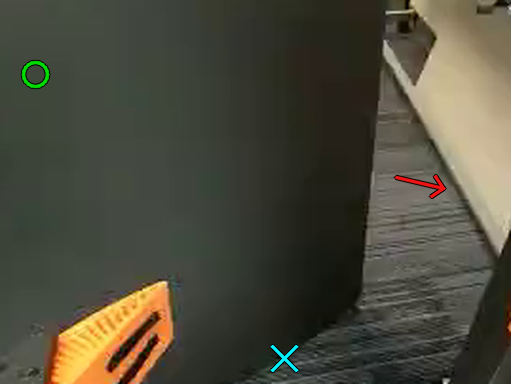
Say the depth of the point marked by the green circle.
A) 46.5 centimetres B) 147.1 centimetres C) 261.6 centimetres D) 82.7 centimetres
A

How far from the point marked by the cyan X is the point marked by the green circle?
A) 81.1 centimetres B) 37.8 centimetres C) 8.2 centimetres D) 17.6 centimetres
A

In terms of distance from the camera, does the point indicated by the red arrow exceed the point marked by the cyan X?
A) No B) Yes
B

